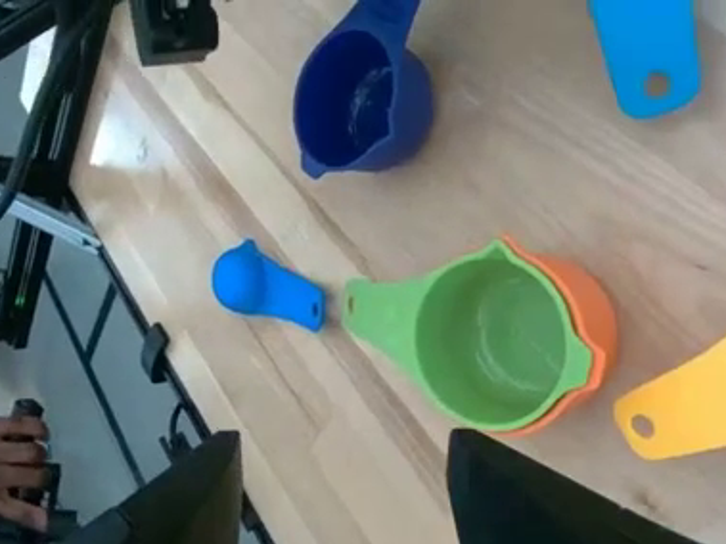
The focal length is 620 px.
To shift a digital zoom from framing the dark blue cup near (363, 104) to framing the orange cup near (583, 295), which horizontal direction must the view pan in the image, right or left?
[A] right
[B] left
[A] right
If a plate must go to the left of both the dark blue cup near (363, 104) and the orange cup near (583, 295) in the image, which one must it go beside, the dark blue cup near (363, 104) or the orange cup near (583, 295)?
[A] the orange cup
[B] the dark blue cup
[B] the dark blue cup
